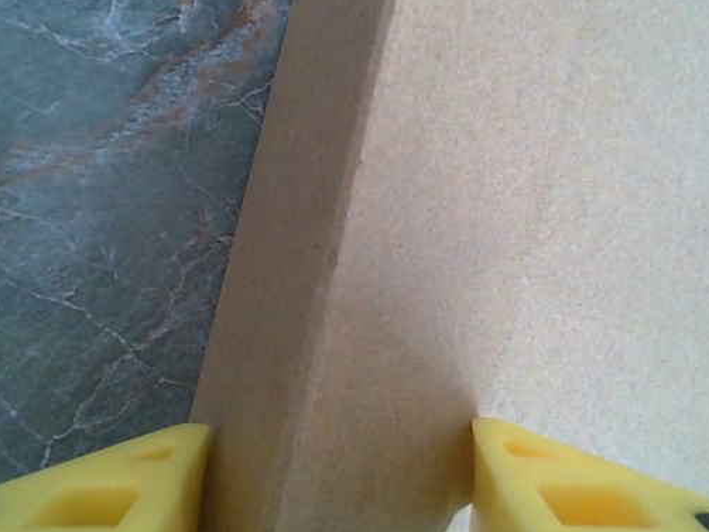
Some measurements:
Depth reading at the spot at pixel (91,251) in centimetres?
Answer: roughly 9.5 centimetres
Depth reading at the paper box at (545,186) in centimetres?
Answer: roughly 10.1 centimetres
Depth reading at the spot at pixel (7,257) in centimetres?
Answer: roughly 8.7 centimetres
Depth reading at the spot at pixel (417,514) in centimetres?
Answer: roughly 8.7 centimetres
Depth reading at the spot at pixel (38,525) in centimetres?
Answer: roughly 6.3 centimetres
Depth reading at the spot at pixel (188,515) in centimetres?
Answer: roughly 8.2 centimetres
distance the spot at pixel (188,515) and the paper box at (545,186)
In centimetres, please.
Answer: roughly 8.0 centimetres
How much distance lies between the spot at pixel (38,525) and the spot at pixel (417,514), point to point in centimetres?
Answer: roughly 5.2 centimetres
